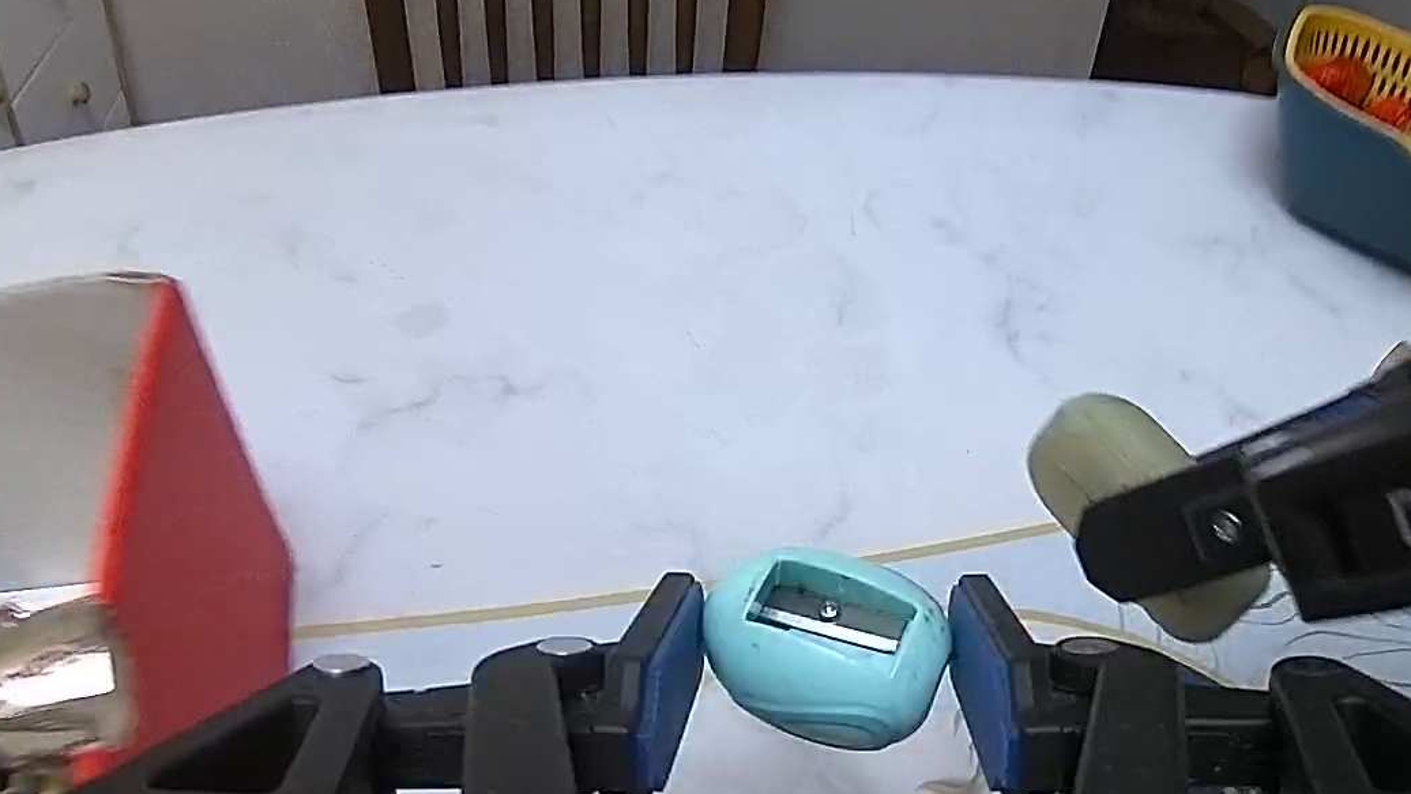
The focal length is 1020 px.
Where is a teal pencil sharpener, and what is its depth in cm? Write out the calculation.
Position in the image: (827, 647)
Edges: (795, 738), (851, 557)
Apparent size = sqrt((851 - 795)**2 + (738 - 557)**2) = 189 px
Real size ~ 2.9 cm
Depth = focal length * real size / apparent size = 1020 * 2.9 / 189 = 15.7 cm
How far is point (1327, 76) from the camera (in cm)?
51.0
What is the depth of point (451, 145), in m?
0.448
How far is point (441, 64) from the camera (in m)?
1.047
